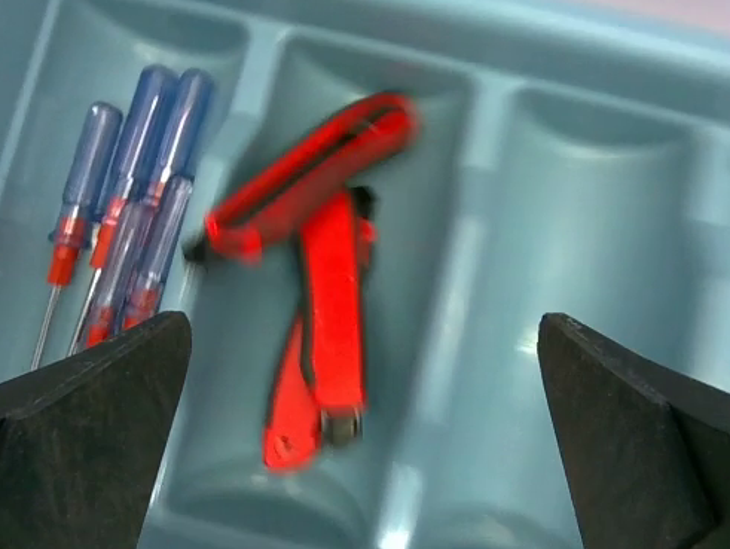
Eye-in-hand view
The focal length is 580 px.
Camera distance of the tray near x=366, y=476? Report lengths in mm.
300
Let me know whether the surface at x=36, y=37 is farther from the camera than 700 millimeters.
no
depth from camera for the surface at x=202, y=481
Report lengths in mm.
292
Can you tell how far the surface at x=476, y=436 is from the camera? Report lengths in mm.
308
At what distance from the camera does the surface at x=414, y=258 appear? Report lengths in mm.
307
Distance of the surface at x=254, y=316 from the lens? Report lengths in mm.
304
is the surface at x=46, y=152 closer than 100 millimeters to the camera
no
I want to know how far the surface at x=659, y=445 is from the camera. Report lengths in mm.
83
